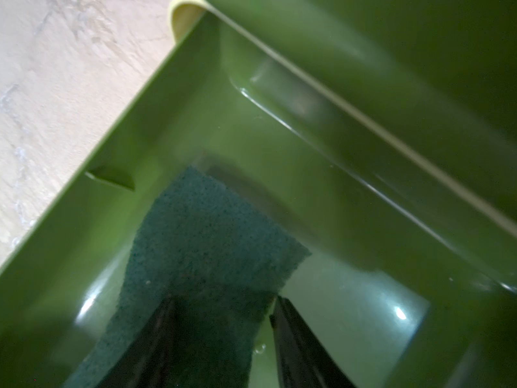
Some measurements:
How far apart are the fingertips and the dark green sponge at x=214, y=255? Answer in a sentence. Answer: Measured from the fingertips, the dark green sponge is 2.5 cm away.
